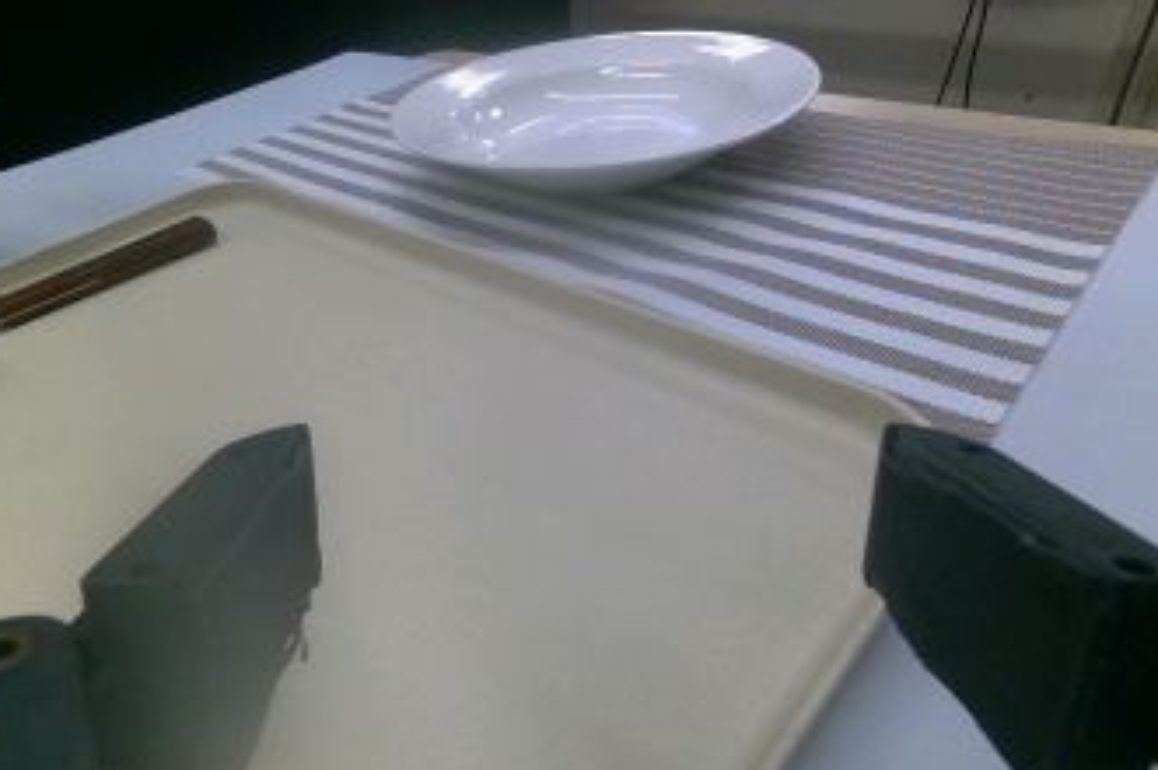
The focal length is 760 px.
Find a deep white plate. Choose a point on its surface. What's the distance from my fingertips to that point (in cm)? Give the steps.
Where the fingertips would meet: at (583, 463), depth ≈ 11.2 cm
Deep white plate: at (582, 113), depth ≈ 42.9 cm
Ahead = object depth − fingertip depth = 42.9 − 11.2 = 31.7 cm
Right of the fingertips ≈ 2.5 cm
Down from the fingertips ≈ -17.9 cm
Total distance = √(ahead² + right² + down²) = √(31.7² + 2.5² + (-17.9)²) = 36.5 cm
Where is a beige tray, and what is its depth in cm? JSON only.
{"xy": [592, 610], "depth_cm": 17.5}
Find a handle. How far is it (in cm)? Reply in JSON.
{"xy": [176, 239], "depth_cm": 35.2}
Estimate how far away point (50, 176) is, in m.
0.485
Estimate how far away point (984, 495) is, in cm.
7.7
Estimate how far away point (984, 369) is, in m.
0.229
